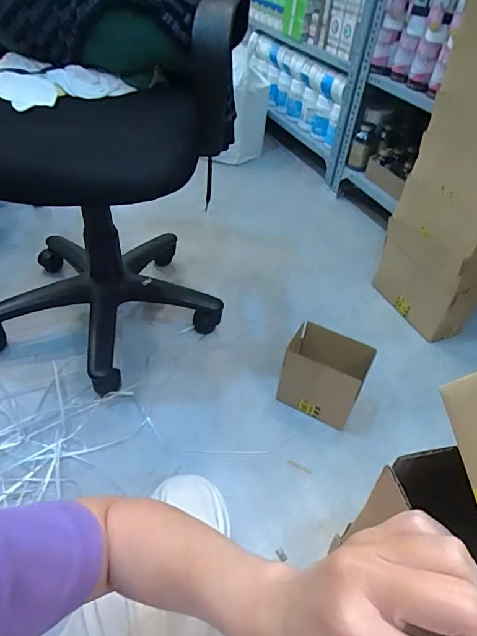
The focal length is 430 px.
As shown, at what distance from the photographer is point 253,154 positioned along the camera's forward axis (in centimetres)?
183.5

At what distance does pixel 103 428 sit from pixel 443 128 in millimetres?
959

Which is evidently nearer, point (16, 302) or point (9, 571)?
point (9, 571)

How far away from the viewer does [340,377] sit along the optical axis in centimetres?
81.4

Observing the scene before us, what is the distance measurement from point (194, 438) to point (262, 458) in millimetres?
139

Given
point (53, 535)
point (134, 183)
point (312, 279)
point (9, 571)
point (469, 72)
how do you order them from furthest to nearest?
1. point (312, 279)
2. point (469, 72)
3. point (134, 183)
4. point (53, 535)
5. point (9, 571)

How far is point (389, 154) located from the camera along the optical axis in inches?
55.93

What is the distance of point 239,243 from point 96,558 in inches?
45.14

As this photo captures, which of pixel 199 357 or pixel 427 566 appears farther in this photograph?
pixel 199 357

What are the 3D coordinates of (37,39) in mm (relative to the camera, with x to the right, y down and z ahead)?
(-356, -493, 762)

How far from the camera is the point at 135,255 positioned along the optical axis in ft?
3.577

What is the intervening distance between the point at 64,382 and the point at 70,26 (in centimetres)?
65.8

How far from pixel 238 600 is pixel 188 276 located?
100.5 cm

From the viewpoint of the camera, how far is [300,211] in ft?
5.253

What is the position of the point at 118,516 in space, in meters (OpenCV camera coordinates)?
(-0.097, 0.160, 0.347)

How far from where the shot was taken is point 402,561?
17.2 centimetres

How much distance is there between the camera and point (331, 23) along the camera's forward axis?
4.618 ft

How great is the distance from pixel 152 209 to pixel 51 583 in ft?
4.126

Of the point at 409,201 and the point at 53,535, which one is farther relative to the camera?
the point at 409,201

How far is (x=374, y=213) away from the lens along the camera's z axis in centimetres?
159.9

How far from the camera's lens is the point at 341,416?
859 mm

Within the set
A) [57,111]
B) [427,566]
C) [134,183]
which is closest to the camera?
[427,566]

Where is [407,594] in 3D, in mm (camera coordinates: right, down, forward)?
(63, 103, 161)
